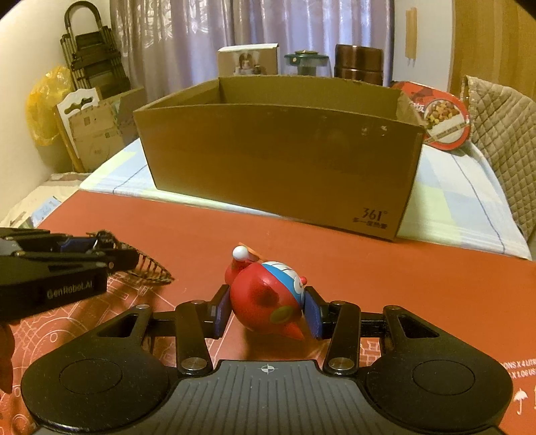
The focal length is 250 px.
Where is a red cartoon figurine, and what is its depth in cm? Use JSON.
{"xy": [267, 295], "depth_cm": 11.4}
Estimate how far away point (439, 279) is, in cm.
20.2
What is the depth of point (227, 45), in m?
1.152
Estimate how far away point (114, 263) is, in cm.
15.9
